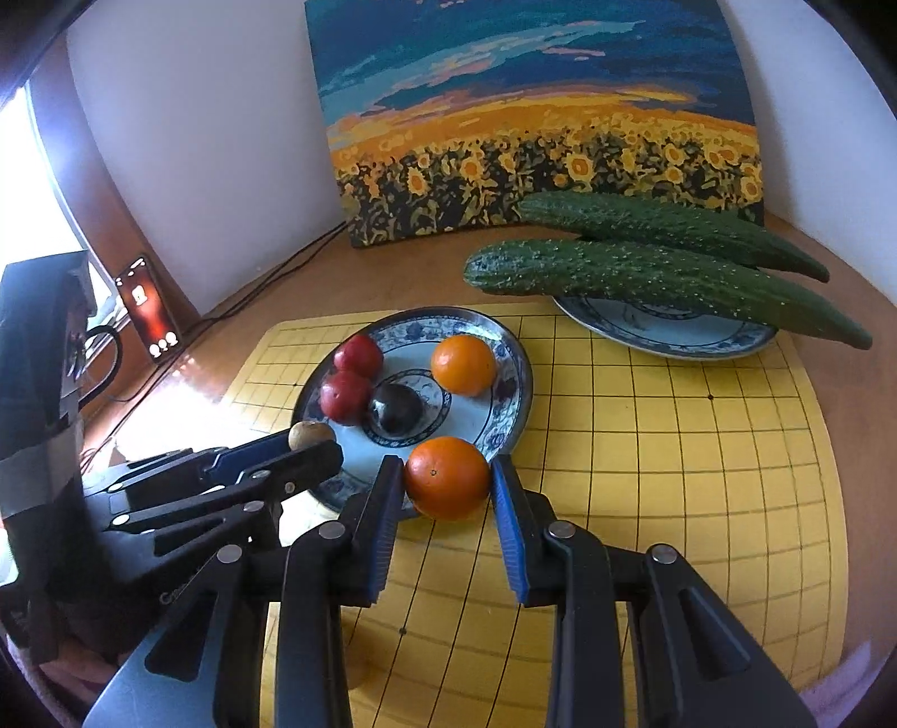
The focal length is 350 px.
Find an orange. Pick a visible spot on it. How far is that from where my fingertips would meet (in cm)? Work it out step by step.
Where the fingertips would meet: at (453, 471), depth ≈ 12.9 cm
Orange: at (447, 474), depth ≈ 10.8 cm
Forward = object depth - fingertip depth = 10.8 - 12.9 = -2.1 cm
Right of the fingertips ≈ -0.2 cm
Down from the fingertips ≈ -0.5 cm
Total distance = √(forward² + right² + down²) = √((-2.1)² + (-0.2)² + (-0.5)²) = 2.2 cm
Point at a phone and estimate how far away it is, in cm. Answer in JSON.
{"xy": [166, 342], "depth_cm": 38.4}
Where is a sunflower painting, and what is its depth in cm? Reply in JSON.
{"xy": [456, 107], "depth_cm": 27.4}
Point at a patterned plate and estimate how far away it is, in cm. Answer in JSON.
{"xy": [490, 420], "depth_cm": 17.8}
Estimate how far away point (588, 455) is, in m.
0.15
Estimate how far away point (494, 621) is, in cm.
11.7
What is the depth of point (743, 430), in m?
0.13
